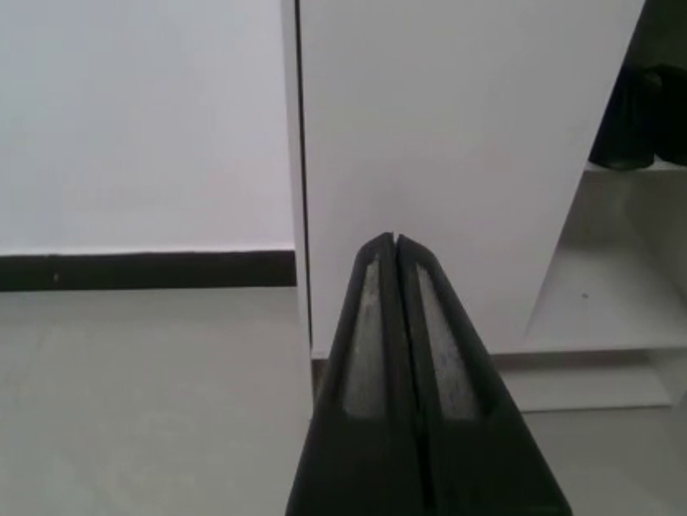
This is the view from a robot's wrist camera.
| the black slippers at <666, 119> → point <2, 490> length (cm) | 90.0 |
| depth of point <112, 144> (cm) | 74.9 |
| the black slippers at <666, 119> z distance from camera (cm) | 60.1 |
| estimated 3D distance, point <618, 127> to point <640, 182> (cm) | 26.0 |
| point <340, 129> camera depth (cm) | 42.9 |
